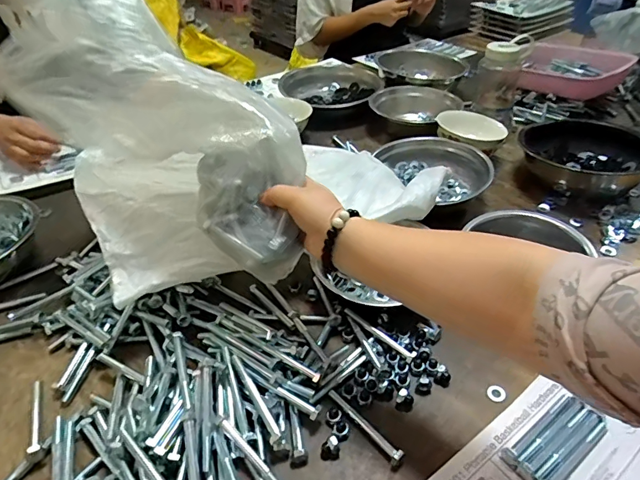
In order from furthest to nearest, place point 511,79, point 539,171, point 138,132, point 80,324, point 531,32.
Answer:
point 531,32 → point 511,79 → point 539,171 → point 80,324 → point 138,132

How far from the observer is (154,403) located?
0.48m

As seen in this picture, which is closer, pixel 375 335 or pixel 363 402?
pixel 363 402

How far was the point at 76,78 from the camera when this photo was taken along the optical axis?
0.52 meters

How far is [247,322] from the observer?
0.56 meters

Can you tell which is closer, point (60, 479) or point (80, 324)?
point (60, 479)

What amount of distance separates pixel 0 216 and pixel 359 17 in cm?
114.7

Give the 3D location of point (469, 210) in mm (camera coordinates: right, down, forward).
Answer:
(263, -51, 743)

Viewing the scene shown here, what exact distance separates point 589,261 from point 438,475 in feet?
0.83

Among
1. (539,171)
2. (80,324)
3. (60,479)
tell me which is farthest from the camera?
(539,171)

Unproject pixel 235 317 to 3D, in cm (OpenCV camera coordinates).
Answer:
(-10.5, 9.7, 56.6)

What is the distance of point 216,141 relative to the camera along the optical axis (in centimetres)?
43.6

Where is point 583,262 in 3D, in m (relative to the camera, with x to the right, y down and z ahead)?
(0.179, 0.015, 0.281)

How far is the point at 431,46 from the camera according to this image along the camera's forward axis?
1.62 m

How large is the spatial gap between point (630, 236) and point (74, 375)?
2.671 feet

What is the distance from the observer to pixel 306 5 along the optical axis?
61.02 inches

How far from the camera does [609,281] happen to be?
25.1 cm

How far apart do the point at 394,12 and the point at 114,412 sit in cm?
140.0

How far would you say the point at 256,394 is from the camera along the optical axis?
0.47m

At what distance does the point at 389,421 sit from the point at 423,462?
53 mm

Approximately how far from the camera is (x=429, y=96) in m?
1.05

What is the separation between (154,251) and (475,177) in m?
0.55
